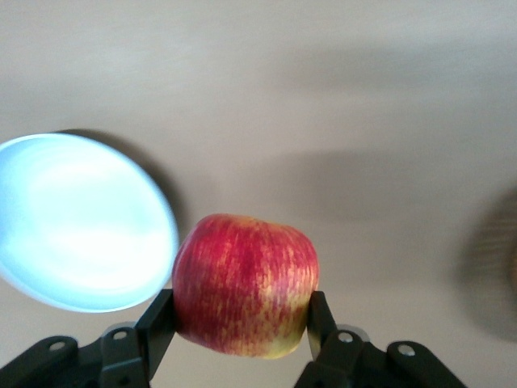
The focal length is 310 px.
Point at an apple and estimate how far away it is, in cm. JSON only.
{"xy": [245, 284], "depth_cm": 12.4}
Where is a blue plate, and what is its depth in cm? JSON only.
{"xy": [77, 221], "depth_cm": 32.3}
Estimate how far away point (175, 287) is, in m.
0.14
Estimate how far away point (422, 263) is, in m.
0.34
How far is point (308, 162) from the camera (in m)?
0.30
